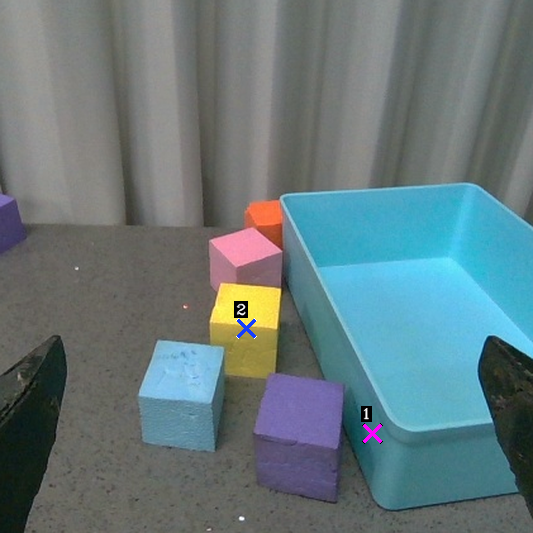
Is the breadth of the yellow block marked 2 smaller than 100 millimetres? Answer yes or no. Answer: yes
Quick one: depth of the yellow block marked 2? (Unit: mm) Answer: 432 millimetres
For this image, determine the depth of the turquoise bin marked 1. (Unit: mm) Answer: 341 millimetres
